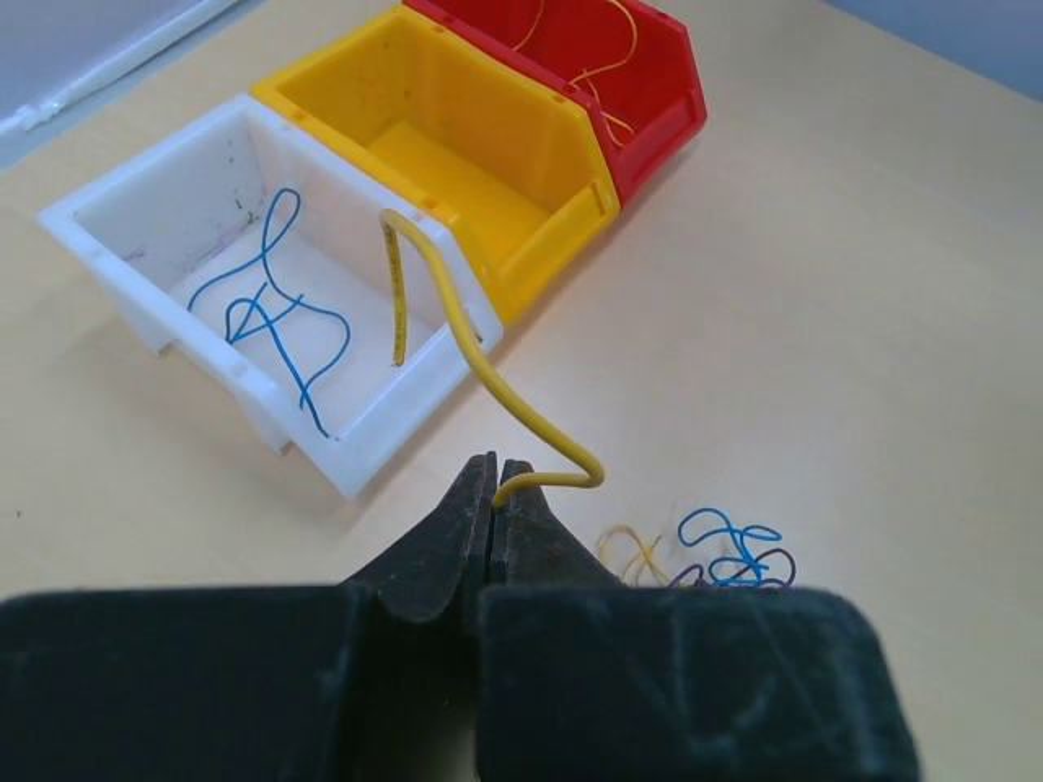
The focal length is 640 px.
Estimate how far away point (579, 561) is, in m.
0.085
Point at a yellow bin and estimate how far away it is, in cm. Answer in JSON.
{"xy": [479, 145], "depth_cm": 40.9}
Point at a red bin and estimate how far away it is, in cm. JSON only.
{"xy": [646, 105], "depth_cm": 44.8}
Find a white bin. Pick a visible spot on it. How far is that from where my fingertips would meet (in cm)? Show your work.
Where the fingertips would meet: pixel (501, 469), depth ~ 14.9 cm
White bin: pixel (168, 220), depth ~ 31.7 cm
Forward = object depth - fingertip depth = 31.7 - 14.9 = 16.8 cm
Right of the fingertips ~ -17.3 cm
Down from the fingertips ~ -10.6 cm
Distance = sqrt(forward**2 + right**2 + down**2) = sqrt(16.8**2 + (-17.3)**2 + (-10.6)**2) = 26.3 cm
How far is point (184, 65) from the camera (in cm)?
43.9
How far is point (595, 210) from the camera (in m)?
0.373
